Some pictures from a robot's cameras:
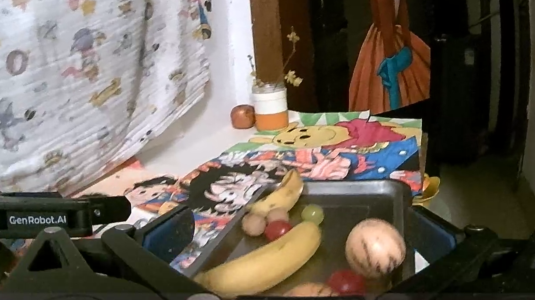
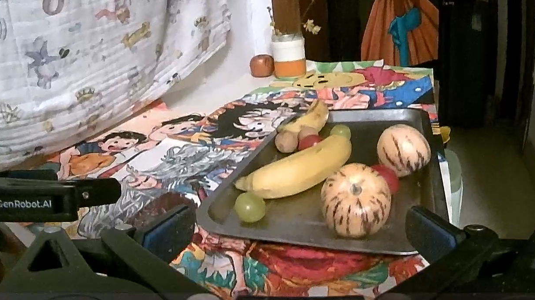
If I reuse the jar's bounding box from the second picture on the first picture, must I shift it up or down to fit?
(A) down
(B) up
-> (A) down
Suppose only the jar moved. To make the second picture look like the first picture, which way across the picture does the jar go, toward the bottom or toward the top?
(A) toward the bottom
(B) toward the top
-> (A) toward the bottom
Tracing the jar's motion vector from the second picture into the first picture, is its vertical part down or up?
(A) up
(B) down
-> (B) down
